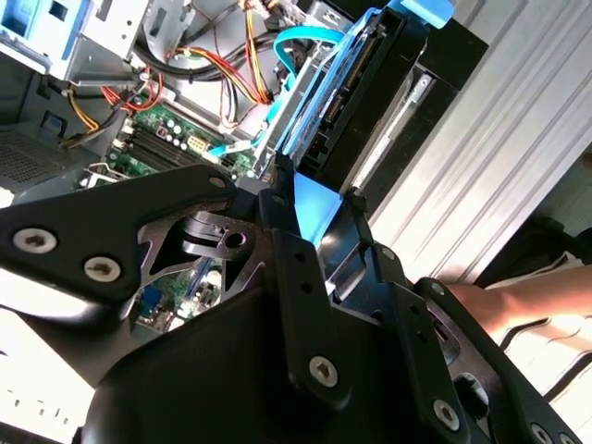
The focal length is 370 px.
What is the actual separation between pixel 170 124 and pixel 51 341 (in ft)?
1.283

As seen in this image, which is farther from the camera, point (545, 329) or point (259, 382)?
point (545, 329)

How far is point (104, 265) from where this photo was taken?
67mm

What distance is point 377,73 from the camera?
141 millimetres

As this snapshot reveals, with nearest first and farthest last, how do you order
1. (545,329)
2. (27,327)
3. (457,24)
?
(27,327) < (457,24) < (545,329)

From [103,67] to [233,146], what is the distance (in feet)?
0.446

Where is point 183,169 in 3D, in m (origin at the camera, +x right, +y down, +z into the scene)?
(-0.031, -0.014, 0.103)

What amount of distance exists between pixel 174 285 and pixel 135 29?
0.332m

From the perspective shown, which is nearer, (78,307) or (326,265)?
(78,307)

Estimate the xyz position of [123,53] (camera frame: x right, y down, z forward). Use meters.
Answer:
(-0.124, -0.121, 0.262)

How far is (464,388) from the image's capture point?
97 millimetres

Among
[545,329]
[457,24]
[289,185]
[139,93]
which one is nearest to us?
[289,185]

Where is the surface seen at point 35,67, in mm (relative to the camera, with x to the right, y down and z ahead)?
(-186, -110, 260)

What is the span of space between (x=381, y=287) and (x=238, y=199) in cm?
5.0

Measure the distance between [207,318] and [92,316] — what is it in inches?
0.79

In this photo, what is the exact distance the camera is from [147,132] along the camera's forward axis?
42.2 cm

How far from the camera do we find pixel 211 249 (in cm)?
10.8

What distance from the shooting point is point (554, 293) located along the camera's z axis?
46.0cm

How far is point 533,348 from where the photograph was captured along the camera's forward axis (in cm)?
44.7

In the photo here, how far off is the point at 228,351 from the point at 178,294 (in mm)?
467

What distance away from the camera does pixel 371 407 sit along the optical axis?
7.0 centimetres

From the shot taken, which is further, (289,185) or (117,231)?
(289,185)

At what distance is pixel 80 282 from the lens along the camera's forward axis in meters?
0.062
